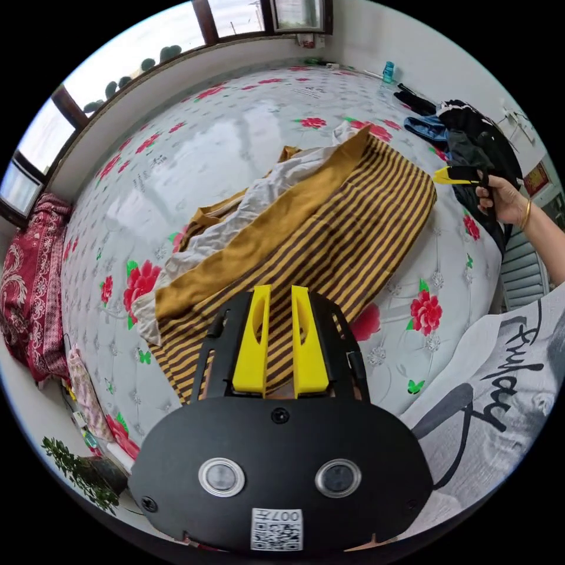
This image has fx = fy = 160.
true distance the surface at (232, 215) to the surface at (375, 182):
268 mm
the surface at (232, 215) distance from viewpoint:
220 mm
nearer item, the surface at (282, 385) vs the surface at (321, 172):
the surface at (282, 385)
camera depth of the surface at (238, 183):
295 mm
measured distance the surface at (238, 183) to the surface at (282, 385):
369 mm
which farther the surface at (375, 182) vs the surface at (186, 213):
the surface at (186, 213)
